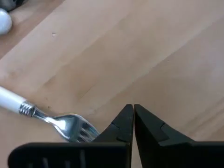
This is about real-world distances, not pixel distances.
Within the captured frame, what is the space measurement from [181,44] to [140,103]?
0.173 ft

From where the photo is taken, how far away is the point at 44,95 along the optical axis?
0.13 meters

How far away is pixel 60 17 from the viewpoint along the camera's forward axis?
12.6 centimetres

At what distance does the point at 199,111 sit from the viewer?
4.13 inches

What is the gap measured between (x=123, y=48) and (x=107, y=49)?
13mm

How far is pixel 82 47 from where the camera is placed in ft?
0.40

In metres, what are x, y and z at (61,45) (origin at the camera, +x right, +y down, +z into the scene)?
(-0.041, -0.032, 0.126)

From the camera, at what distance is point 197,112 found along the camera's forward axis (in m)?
0.10

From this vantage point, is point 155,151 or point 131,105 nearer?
point 155,151

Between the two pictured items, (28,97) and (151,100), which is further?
(28,97)

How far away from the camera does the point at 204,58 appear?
0.10m

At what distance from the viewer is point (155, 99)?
111 millimetres

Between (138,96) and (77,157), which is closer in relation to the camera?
(77,157)

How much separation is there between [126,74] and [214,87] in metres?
0.06

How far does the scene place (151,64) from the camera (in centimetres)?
11.1

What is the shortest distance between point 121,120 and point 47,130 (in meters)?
0.08

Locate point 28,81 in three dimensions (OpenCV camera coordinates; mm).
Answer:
(-72, -2, 134)
